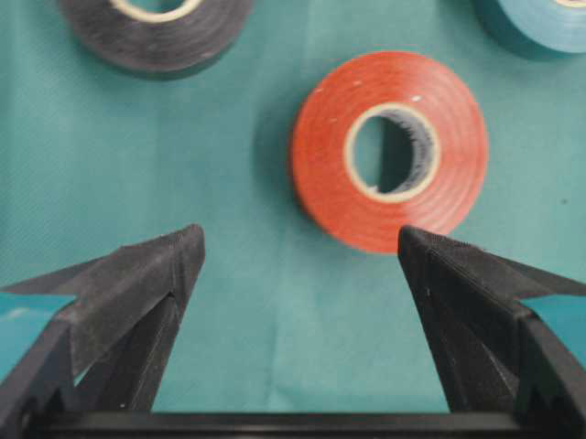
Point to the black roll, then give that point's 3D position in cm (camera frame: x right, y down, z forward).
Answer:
[156,32], at (-4.3, -6.3, 19.8)

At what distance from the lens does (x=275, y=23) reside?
224 millimetres

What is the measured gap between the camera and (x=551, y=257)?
24.7 cm

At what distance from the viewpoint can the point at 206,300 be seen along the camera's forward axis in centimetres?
22.1

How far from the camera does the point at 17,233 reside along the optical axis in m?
0.208

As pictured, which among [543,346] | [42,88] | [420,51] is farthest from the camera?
[420,51]

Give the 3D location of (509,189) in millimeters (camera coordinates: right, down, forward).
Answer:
(94, -11, 243)

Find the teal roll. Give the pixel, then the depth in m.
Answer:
(540, 23), 0.225 m

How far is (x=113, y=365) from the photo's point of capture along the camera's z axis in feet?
0.432

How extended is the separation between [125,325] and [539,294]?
7.7 centimetres

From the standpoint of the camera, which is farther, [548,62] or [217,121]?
[548,62]

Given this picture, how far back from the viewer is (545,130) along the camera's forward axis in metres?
0.246

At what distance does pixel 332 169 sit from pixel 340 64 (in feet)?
0.155

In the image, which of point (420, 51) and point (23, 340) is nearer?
point (23, 340)

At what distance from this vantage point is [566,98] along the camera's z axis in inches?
9.73

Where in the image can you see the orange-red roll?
(389,151)

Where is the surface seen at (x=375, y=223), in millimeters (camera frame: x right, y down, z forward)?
(34, 3, 213)

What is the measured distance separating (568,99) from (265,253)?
145 millimetres

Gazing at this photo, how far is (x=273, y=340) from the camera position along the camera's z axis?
0.225m

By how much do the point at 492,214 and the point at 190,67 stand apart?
135 mm
